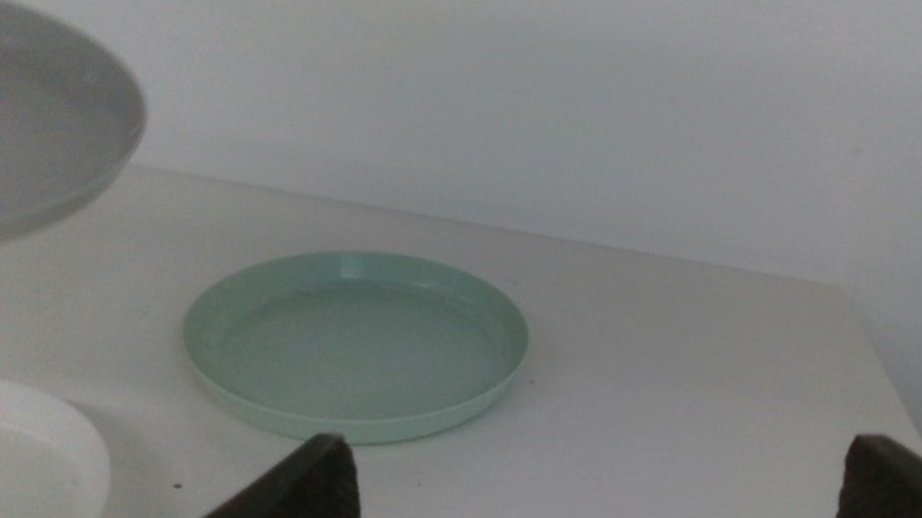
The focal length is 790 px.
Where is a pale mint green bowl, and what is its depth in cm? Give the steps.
Pixel: (360, 345)
Edge pixels: (187, 348), (527, 348)
Span in the image = 527 - 187 = 340 px
Real span ≈ 17.8 cm
Distance = focal length * real span / span in the image = 790 * 17.8 / 340 = 41.4 cm
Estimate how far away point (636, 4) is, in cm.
56.4
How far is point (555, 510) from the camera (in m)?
0.353
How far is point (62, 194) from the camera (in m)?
0.327
